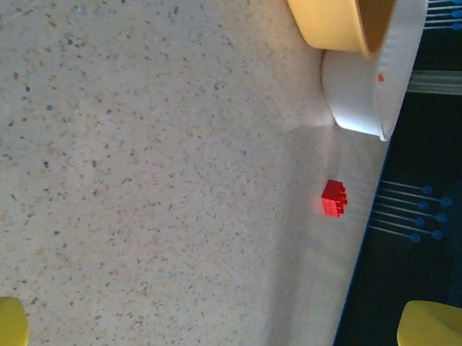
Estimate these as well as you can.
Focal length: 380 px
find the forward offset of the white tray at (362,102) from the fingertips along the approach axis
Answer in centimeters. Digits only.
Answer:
34.0
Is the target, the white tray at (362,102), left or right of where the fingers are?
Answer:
right
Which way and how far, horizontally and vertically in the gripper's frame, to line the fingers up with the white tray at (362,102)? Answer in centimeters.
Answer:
right: 16.3; down: 3.9
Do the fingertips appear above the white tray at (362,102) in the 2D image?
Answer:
no
